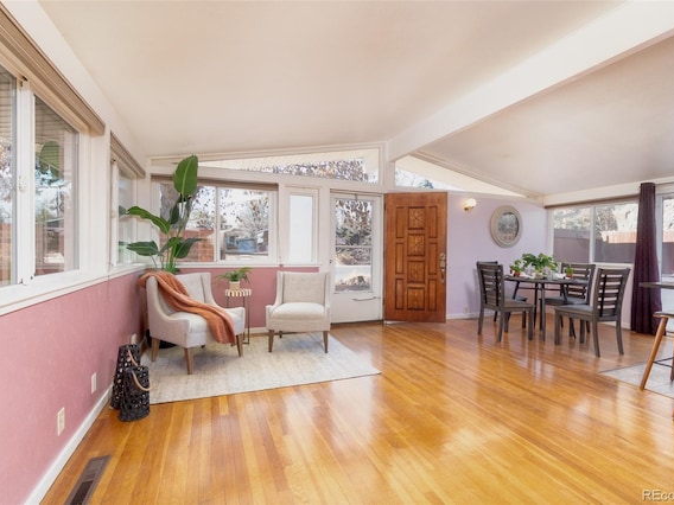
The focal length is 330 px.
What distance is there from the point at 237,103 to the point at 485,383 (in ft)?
10.6

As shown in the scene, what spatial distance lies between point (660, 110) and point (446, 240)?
8.65 ft

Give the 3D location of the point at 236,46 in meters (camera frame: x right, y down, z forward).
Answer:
(-0.63, -1.31, 2.09)

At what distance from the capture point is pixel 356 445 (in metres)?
1.87

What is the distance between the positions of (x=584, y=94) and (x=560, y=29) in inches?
39.1

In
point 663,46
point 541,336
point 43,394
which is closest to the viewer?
point 43,394

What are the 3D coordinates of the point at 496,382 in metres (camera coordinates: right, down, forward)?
(1.35, 1.10, 2.75)

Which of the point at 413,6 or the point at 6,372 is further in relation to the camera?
the point at 413,6

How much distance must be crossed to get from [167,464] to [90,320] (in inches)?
39.7

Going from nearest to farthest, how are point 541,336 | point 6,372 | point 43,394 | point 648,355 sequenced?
point 6,372 < point 43,394 < point 648,355 < point 541,336

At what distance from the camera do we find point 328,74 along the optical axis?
2.62 m

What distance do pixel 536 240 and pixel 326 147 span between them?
4.21 metres

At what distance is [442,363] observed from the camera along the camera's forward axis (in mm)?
3224

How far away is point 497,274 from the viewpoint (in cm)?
405

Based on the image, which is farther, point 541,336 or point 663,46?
point 541,336

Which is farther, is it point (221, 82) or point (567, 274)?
point (567, 274)

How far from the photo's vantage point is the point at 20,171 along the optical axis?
5.02 feet

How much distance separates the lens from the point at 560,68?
8.16 feet

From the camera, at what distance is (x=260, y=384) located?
2.69m

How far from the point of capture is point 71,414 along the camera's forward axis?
5.92ft

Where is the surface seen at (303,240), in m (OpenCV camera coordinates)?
(-0.48, -0.18, 4.68)

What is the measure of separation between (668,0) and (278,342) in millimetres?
4199

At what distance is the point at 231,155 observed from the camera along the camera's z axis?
172 inches
